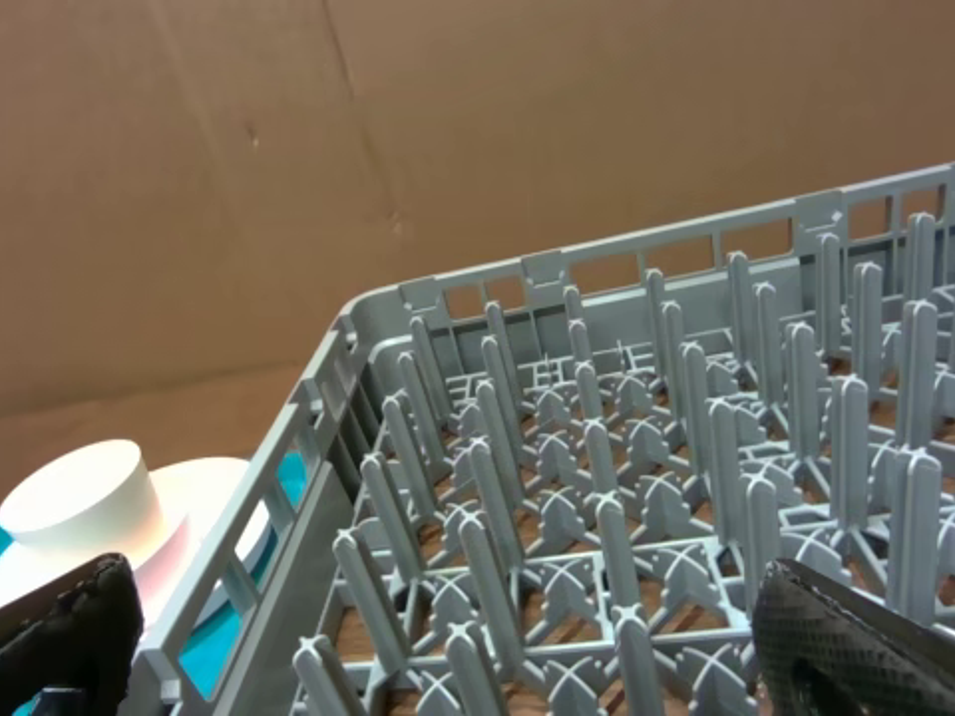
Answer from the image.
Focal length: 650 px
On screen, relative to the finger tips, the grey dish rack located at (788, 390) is higher.
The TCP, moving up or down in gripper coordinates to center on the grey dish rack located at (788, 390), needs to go 87 millimetres down.
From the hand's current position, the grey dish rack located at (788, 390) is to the right.
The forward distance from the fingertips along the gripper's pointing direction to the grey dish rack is 230 millimetres.
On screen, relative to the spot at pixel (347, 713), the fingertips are higher.
